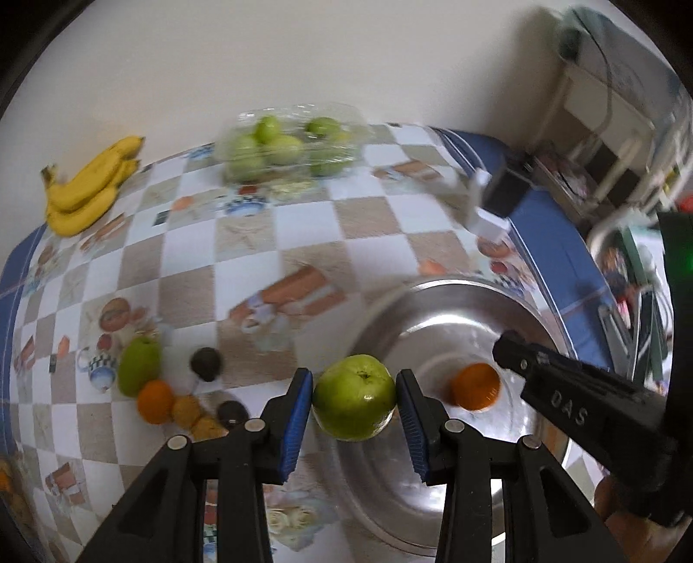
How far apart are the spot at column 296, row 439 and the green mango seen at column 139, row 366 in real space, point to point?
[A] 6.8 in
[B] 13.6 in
A
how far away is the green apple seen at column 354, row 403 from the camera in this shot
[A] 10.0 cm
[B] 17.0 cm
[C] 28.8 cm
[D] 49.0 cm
A
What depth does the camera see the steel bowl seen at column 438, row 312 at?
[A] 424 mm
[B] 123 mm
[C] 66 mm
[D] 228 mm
D
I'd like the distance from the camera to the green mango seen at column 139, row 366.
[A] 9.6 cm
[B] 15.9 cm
B
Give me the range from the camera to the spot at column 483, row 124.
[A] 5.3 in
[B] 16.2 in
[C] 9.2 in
B
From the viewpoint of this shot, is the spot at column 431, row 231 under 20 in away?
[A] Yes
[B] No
A
